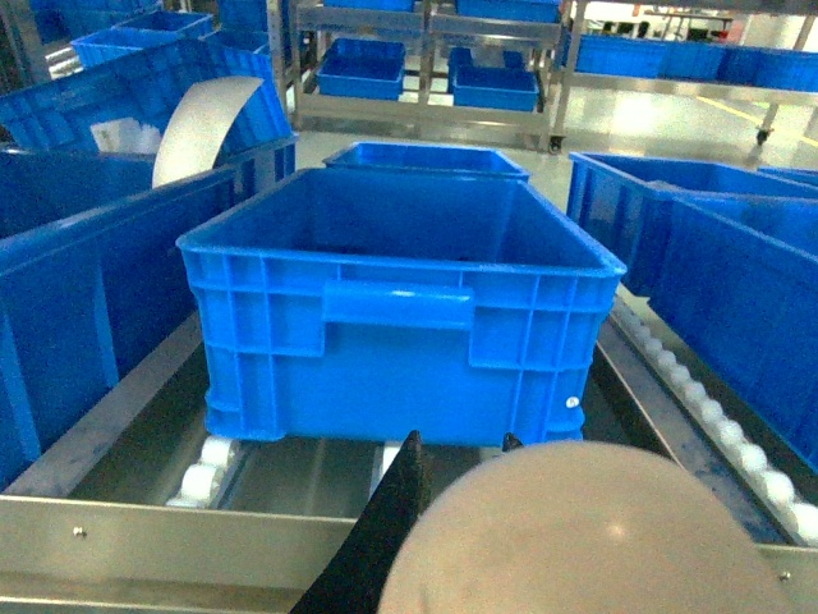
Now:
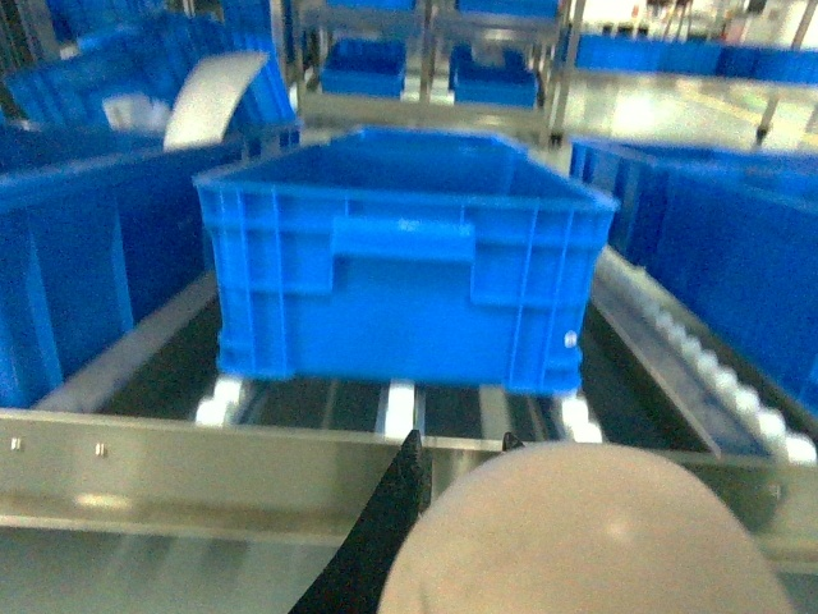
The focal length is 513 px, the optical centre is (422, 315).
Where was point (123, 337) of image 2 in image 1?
[106, 396]
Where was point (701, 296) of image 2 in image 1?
[705, 333]
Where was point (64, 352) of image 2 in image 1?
[42, 419]
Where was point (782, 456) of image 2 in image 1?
[792, 523]
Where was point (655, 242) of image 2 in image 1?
[657, 272]
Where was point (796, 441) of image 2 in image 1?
[807, 508]
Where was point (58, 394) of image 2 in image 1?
[34, 471]
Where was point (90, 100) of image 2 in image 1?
[77, 123]
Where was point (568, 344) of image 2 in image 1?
[569, 405]
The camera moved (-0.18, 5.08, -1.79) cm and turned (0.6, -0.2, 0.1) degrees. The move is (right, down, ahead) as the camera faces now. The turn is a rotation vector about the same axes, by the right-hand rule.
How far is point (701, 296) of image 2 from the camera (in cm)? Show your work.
In image 1: (705, 333)
Lens distortion: small
Corrected for the turn = (705, 333) rotated by (-0.6, 0.2, -0.1) degrees = (707, 338)
Parallax in y = 338 - 296 = 42 px
Pixels from centre = 338 - 315 = 23 px
Depth = (focal length * move down - pixels from centre * move ahead) / parallax = (513 * 5.08 - 23 * (-1.79)) / 42 = (2606.04 - (-41.17)) / 42 = 2647.21 / 42 = 63.0 cm
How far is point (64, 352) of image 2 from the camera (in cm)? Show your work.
In image 1: (42, 419)
Lens distortion: small
Corrected for the turn = (42, 419) rotated by (-0.6, 0.2, -0.1) degrees = (44, 425)
Parallax in y = 425 - 352 = 73 px
Pixels from centre = 425 - 315 = 110 px
Depth = (focal length * move down - pixels from centre * move ahead) / parallax = (513 * 5.08 - 110 * (-1.79)) / 73 = (2606.04 - (-196.9)) / 73 = 2802.94 / 73 = 38.4 cm
